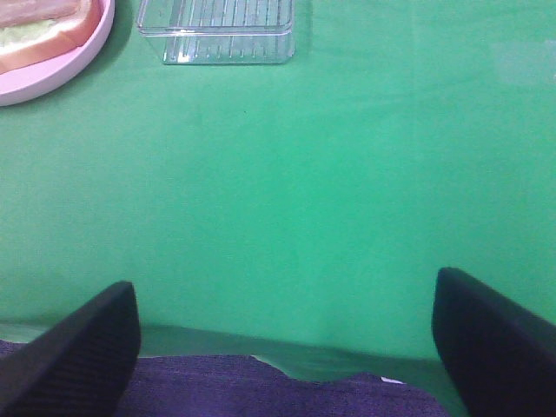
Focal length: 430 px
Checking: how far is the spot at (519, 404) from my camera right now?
8.3 centimeters
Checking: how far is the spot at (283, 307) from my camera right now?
31.1 centimeters
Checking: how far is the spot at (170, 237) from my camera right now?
33.8 centimeters
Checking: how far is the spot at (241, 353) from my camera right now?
30.1 centimeters
